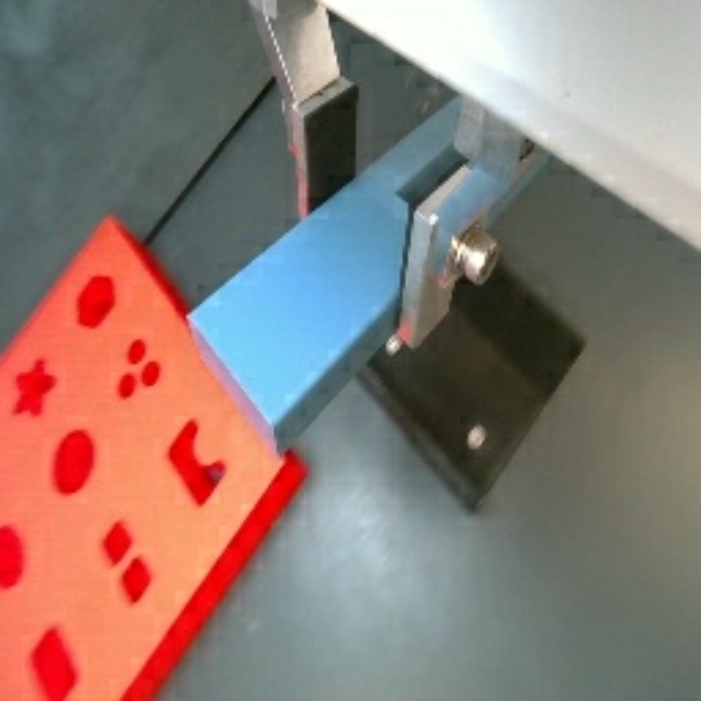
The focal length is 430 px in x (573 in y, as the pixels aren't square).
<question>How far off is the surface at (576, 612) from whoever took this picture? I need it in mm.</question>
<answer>About 260 mm.</answer>
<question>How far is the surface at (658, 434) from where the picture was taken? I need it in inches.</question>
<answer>About 10.7 in.</answer>
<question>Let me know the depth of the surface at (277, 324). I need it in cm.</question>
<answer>About 13.2 cm.</answer>
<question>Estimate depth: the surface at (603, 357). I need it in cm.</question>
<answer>About 28.9 cm.</answer>
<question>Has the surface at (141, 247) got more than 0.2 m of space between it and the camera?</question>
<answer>Yes.</answer>
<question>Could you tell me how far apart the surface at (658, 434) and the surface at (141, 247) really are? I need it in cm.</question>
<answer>About 41.0 cm.</answer>
